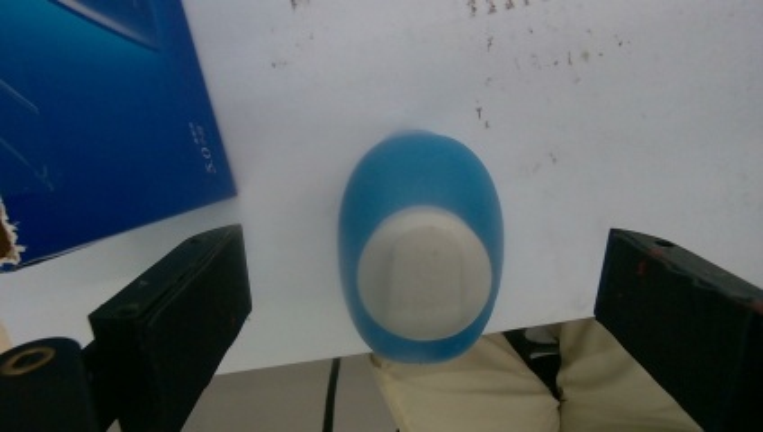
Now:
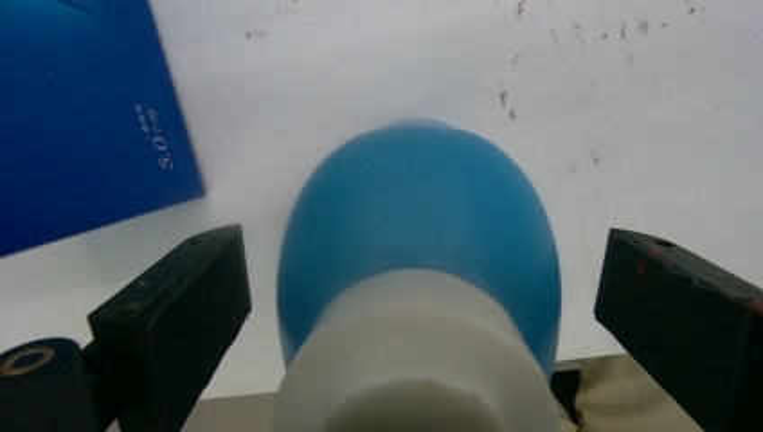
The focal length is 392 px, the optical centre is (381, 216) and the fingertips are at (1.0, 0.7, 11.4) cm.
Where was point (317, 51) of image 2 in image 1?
[329, 77]
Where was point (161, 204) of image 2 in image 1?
[198, 203]
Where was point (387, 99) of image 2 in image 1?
[387, 114]
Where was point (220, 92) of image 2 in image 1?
[250, 111]
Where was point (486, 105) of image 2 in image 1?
[466, 117]
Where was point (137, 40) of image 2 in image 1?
[187, 71]
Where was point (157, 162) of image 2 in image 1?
[204, 168]
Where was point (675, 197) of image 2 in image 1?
[618, 188]
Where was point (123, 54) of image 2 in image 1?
[179, 83]
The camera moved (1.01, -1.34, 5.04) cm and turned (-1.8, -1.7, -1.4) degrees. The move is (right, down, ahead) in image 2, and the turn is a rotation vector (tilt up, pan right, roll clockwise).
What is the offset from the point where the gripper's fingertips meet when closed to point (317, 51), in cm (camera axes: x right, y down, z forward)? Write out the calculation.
Match in image 1: (329, 77)
Lens distortion: small
Corrected for the turn = (329, 77) rotated by (1.8, 1.7, 1.4) degrees = (344, 62)
Parallax in x = 344 - 317 = 27 px
Pixels from centre = 344 - 381 = -37 px
Depth = (focal length * move right - pixels from centre * move ahead) / parallax = (392 * 1.01 - (-37) * 5.04) / 27 = (395.92 - (-186.48)) / 27 = 582.4 / 27 = 21.6 cm
Right of the camera = (x - centre x) * depth / focal length = (317 - 381) * 21.6 / 392 = -3.5 cm
Down from the camera = (y - centre y) * depth / focal length = (51 - 216) * 21.6 / 392 = -9.1 cm
From the fingertips = (right, down, depth) - fingertips = (-3.5, -9.1, 21.6) - (1.0, 0.7, 11.4) = (-4.5, -9.8, 10.2) cm
Between the fingers? no
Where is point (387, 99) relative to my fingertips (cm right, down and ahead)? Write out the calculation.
Match in image 1: (387, 114)
Lens distortion: small
Corrected for the turn = (387, 114) rotated by (1.8, 1.7, 1.4) degrees = (401, 101)
Parallax in x = 401 - 387 = 14 px
Pixels from centre = 401 - 381 = 20 px
Depth = (focal length * move right - pixels from centre * move ahead) / parallax = (392 * 1.01 - 20 * 5.04) / 14 = (395.92 - 100.8) / 14 = 295.12 / 14 = 21.1 cm
Right of the camera = (x - centre x) * depth / focal length = (387 - 381) * 21.1 / 392 = 0.3 cm
Down from the camera = (y - centre y) * depth / focal length = (99 - 216) * 21.1 / 392 = -6.3 cm
From the fingertips = (right, down, depth) - fingertips = (0.3, -6.3, 21.1) - (1.0, 0.7, 11.4) = (-0.7, -7.0, 9.7) cm
Between the fingers? no
